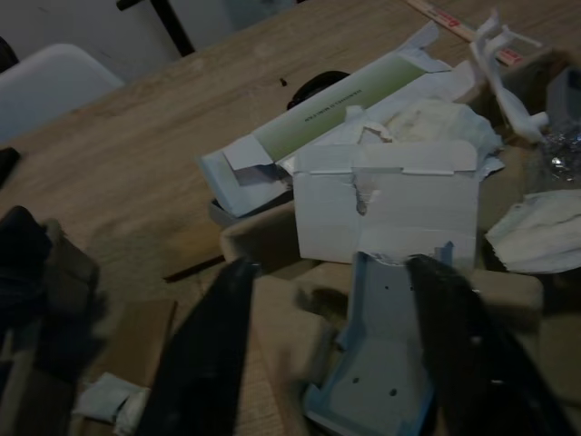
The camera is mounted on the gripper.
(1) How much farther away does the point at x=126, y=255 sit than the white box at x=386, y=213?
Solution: 13.4 centimeters
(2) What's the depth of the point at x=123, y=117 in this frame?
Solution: 45.4 centimeters
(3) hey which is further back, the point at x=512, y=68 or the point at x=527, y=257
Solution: the point at x=512, y=68
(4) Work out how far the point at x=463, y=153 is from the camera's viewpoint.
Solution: 15.0 centimeters
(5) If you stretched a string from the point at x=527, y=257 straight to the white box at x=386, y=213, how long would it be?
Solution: 5.8 centimeters
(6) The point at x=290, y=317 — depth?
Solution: 15.5 centimeters
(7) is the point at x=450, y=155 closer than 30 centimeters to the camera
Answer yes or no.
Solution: yes
